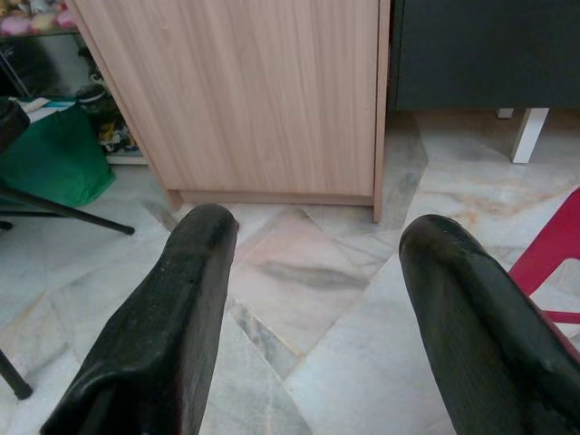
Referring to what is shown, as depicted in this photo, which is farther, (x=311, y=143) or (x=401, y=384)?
(x=311, y=143)

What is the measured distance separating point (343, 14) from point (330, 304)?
21.56 inches

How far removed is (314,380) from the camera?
0.662 m

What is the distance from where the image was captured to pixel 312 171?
84.5cm

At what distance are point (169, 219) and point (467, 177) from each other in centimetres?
83.8

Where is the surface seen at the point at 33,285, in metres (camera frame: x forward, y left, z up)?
(0.922, 0.663, -0.177)

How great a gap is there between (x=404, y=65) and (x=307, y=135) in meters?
0.265

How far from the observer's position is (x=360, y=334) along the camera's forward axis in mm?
716

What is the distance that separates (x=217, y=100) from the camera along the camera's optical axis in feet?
2.489

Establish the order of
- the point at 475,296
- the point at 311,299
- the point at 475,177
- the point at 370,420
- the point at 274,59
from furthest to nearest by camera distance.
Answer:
the point at 475,177, the point at 311,299, the point at 274,59, the point at 370,420, the point at 475,296

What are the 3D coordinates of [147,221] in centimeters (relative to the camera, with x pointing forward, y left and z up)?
(103.1, 41.3, -1.6)

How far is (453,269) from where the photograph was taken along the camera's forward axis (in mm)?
75

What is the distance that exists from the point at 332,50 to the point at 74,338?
80.0 cm

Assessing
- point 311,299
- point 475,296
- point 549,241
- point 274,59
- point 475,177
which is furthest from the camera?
point 475,177

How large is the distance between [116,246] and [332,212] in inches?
23.03

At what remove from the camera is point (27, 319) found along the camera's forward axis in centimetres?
85.1

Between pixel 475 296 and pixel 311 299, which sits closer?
pixel 475 296

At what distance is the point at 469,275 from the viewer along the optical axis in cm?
7.1

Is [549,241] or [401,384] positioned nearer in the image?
[549,241]

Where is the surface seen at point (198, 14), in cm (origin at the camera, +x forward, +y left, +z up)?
(63.9, 16.7, 35.4)

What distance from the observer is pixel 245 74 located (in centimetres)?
70.5

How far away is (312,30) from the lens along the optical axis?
621 mm

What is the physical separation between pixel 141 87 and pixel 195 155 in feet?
0.615
